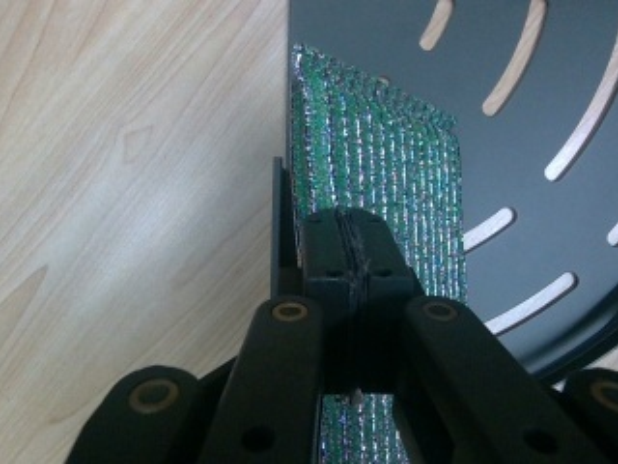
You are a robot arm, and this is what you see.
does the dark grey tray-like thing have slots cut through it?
Yes, it has several slots, many of them curved.
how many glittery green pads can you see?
There's just one.
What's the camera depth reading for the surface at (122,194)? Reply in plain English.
Roughly 194 millimeters from the viewpoint.
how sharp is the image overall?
a little soft and low-res
